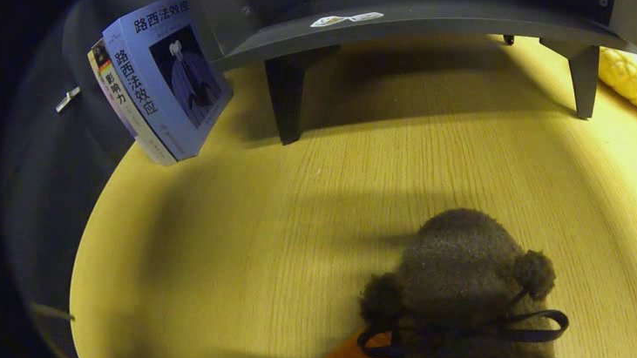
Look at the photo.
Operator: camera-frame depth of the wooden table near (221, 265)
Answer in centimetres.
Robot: roughly 21.5cm
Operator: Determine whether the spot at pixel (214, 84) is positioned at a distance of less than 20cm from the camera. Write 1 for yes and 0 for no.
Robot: 0
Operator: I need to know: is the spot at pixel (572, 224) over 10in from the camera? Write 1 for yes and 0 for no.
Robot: 0
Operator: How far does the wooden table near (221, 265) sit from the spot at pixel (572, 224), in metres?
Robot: roughly 0.272m
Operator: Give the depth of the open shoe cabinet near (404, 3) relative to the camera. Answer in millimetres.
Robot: roughly 205mm
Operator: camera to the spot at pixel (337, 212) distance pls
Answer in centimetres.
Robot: roughly 21.6cm
